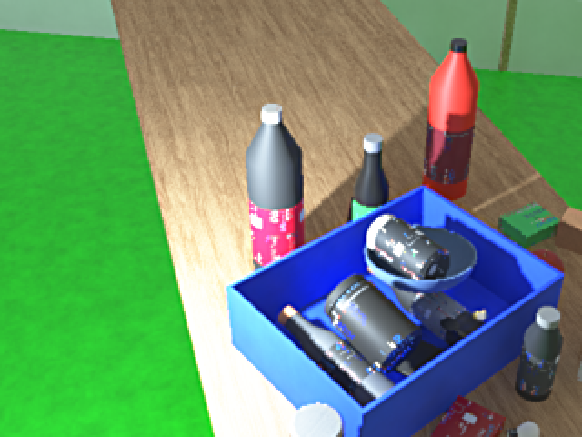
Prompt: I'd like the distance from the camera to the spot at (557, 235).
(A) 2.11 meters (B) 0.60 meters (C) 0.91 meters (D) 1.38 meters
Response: (D) 1.38 meters

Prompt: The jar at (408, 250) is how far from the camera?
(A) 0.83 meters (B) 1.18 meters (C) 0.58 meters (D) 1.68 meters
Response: (B) 1.18 meters

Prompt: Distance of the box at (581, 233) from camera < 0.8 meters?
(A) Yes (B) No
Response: (B) No

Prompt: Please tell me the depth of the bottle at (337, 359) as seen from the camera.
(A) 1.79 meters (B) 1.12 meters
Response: (B) 1.12 meters

